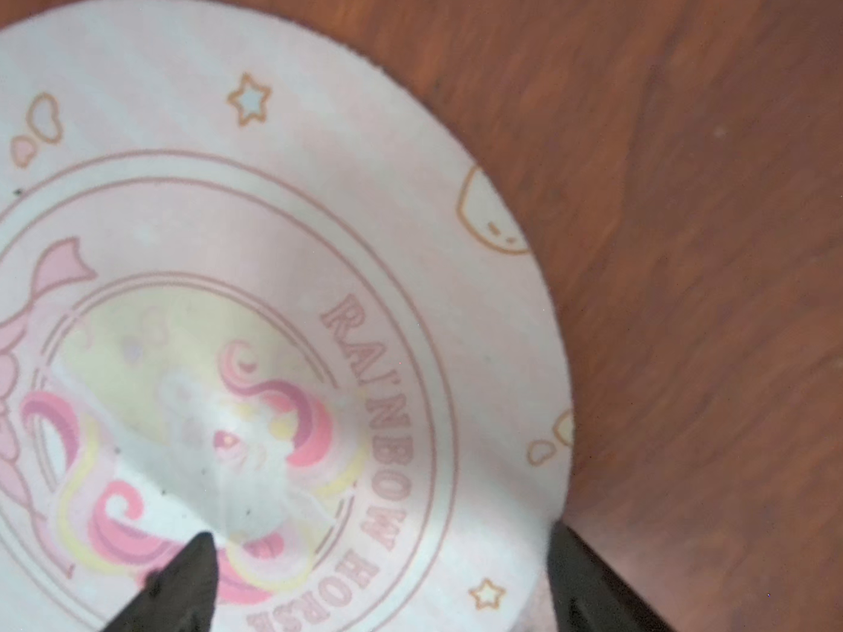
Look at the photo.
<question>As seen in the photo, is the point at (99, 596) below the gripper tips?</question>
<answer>yes</answer>
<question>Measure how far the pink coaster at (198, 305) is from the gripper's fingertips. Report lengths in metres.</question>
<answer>0.066m</answer>
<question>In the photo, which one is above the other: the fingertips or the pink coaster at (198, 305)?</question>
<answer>the pink coaster at (198, 305)</answer>
